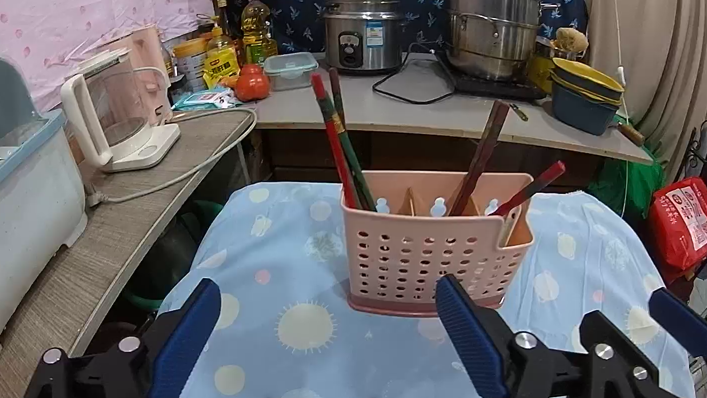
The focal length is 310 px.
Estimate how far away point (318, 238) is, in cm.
42.0
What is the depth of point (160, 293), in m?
0.572
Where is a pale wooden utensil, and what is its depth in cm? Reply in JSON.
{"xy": [511, 226], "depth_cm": 28.2}
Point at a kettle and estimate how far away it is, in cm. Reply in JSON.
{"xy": [115, 114], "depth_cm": 56.3}
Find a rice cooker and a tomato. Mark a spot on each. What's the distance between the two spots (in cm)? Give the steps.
Rice cooker: at (363, 33), depth ≈ 77.5 cm
Tomato: at (253, 83), depth ≈ 75.0 cm
Gap across the image ≈ 33.4 cm
Depth gap = 77.5 − 75.0 = 2.5 cm
Straight-line distance = √(gap across the image² + depth gap²) = √(33.4² + 2.5²) = 33.5 cm
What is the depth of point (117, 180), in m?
0.477
